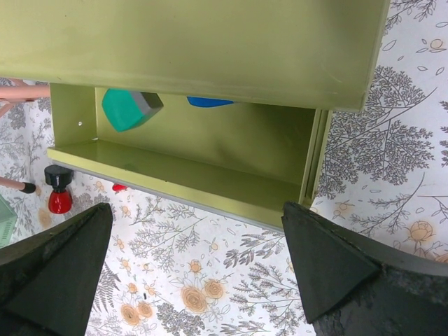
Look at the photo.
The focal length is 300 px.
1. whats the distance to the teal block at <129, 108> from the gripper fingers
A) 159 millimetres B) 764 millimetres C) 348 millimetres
A
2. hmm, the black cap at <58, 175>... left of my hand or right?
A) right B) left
B
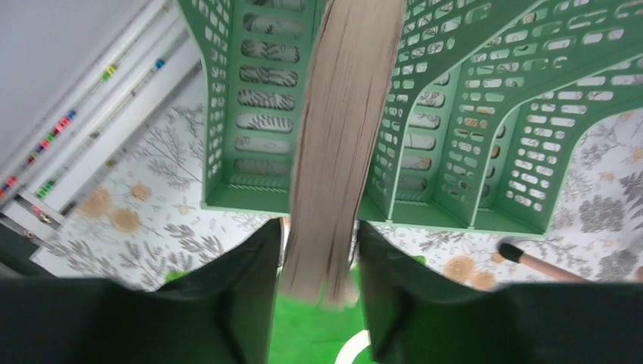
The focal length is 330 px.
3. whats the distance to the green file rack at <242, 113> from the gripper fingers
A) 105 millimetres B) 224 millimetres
B
